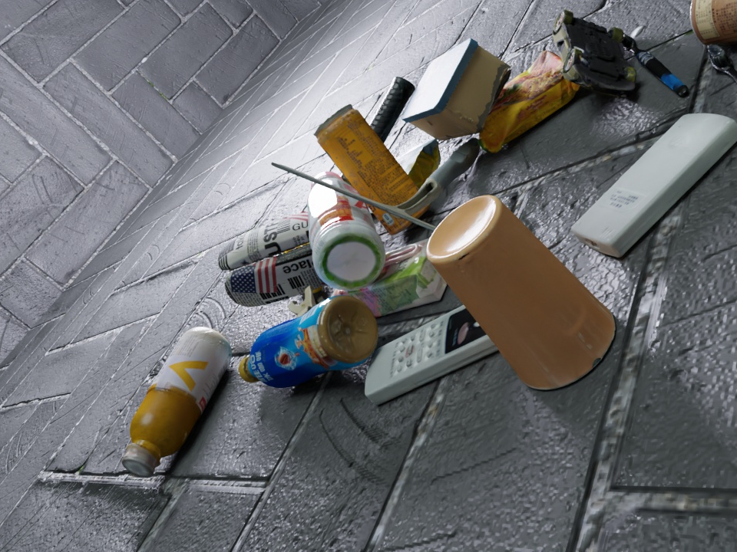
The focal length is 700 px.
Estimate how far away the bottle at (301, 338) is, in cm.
69.3
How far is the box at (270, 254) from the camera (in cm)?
82.6
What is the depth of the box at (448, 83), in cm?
80.3
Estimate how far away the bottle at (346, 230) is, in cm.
72.4
